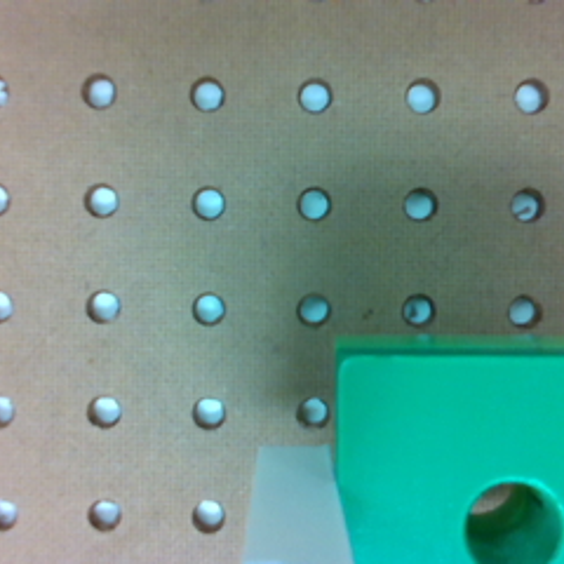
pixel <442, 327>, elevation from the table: 0 mm.
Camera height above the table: 172 mm.
